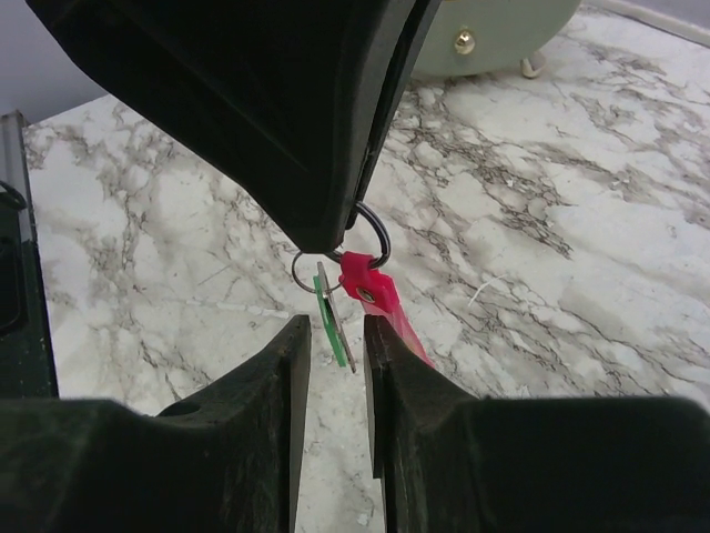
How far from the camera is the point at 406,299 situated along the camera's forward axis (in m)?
0.328

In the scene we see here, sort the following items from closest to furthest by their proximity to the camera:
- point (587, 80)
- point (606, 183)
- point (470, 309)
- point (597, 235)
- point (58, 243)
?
point (470, 309), point (597, 235), point (606, 183), point (58, 243), point (587, 80)

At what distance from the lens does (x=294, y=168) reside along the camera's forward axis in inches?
3.93

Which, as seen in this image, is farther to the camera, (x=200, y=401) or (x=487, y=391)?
(x=487, y=391)

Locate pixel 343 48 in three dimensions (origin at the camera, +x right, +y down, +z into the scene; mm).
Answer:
(-2, -32, 63)

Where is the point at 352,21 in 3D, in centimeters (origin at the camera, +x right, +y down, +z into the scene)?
(-0.1, -3.3, 5.9)

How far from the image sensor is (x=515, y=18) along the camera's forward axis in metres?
0.413

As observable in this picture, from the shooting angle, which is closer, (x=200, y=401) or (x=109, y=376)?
(x=200, y=401)

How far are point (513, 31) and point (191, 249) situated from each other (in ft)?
1.214

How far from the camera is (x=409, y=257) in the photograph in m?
0.351

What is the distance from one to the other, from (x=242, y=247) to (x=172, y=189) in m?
0.124

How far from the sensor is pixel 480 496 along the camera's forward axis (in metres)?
0.033

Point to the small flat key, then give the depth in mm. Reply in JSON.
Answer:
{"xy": [330, 313], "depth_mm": 159}

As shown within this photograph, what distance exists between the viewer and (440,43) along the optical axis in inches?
17.23

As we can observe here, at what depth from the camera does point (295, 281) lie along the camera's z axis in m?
0.344

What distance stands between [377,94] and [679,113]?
18.18 inches

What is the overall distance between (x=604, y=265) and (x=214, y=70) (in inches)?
12.69

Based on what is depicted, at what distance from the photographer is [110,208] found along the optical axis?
1.445 feet
